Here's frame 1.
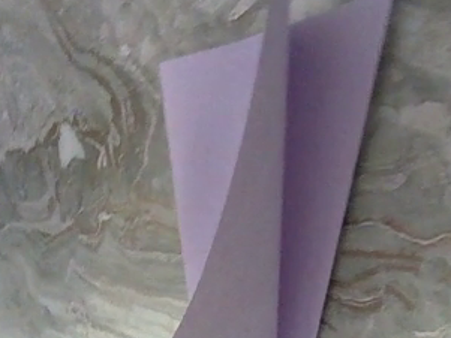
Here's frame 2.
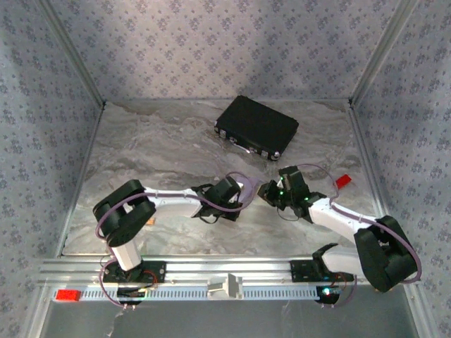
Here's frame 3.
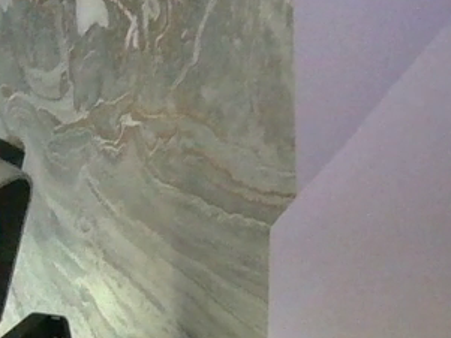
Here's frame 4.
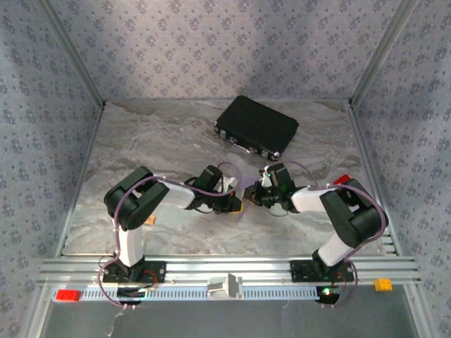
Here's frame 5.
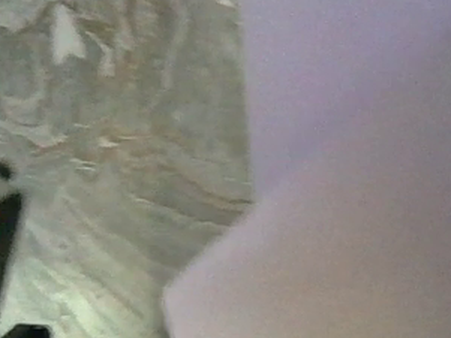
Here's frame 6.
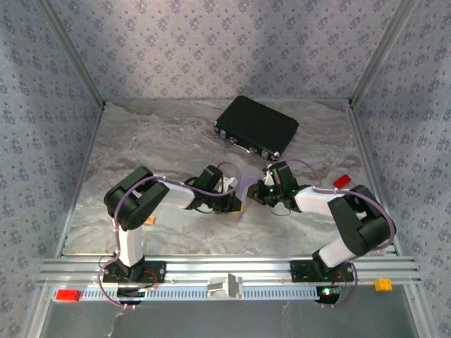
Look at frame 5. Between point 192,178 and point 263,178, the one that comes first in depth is point 263,178.
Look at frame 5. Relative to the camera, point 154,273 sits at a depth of 16.3 cm.
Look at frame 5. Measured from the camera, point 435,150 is 8.6 cm away.
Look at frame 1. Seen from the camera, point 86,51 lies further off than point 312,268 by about 8.3 cm.
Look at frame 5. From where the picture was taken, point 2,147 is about 24.7 cm away.
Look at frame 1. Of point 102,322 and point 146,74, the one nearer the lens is point 146,74.
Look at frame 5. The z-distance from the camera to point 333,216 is 9.7 cm.
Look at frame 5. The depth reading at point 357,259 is 9.1 cm.
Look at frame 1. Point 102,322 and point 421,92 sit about 17.0 cm from each other.
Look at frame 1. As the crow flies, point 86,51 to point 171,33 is 5.5 cm.
